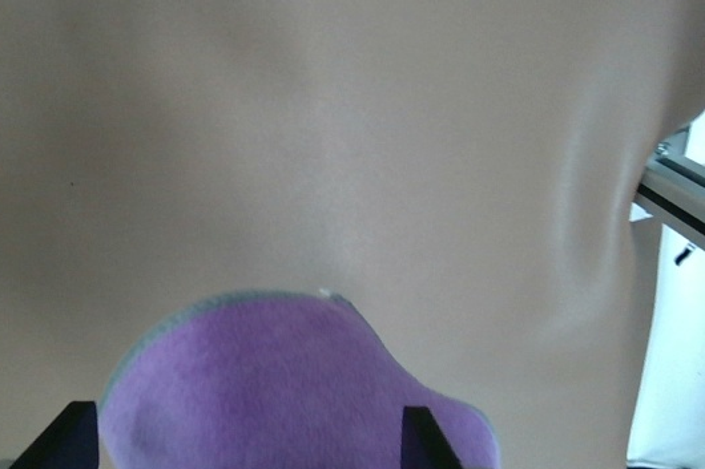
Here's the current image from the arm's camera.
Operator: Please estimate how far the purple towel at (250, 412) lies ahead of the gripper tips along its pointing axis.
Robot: Something like 6 millimeters.
